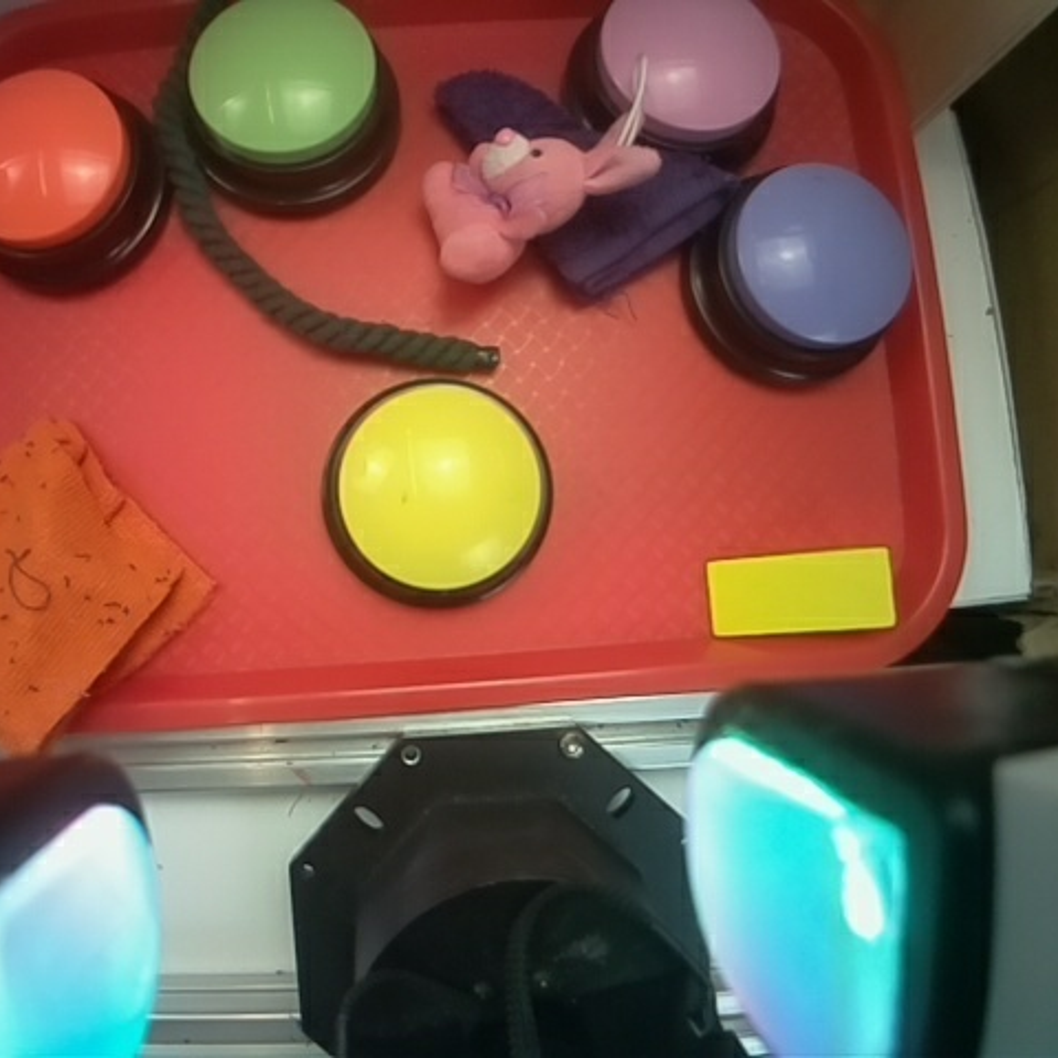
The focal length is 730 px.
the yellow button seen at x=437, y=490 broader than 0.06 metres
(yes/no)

Yes.

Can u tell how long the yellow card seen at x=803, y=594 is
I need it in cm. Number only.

7.1

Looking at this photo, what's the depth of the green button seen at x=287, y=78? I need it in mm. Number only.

258

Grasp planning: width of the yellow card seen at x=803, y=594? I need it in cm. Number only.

3.1

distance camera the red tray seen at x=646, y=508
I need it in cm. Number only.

28.7

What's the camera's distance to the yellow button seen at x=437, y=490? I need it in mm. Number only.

253

